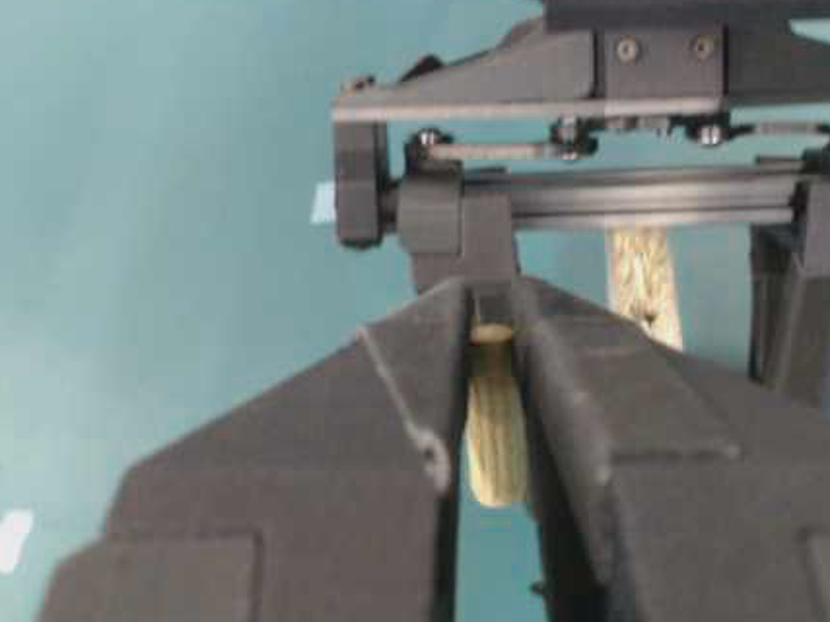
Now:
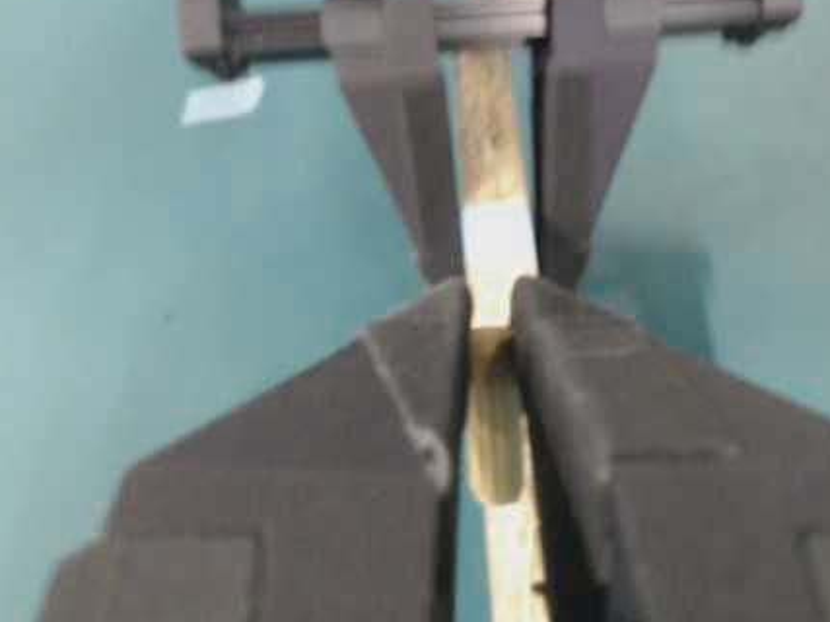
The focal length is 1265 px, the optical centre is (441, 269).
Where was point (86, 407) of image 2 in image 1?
hidden
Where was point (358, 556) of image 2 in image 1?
on the gripper
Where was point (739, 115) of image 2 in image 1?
out of view
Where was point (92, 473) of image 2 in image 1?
out of view
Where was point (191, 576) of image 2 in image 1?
on the gripper
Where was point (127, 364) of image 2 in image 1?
hidden
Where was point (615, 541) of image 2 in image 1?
on the gripper
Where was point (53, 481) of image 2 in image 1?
out of view
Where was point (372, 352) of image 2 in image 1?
on the gripper
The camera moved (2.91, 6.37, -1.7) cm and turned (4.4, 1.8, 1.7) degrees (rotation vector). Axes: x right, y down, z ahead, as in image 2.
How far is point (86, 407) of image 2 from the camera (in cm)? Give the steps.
Same point in image 1: hidden, so can't triangulate
Estimated depth ≈ 35.9 cm
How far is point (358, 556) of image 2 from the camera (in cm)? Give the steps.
Same point in image 1: it moves with the camera, so can't triangulate
Estimated depth ≈ 8.0 cm
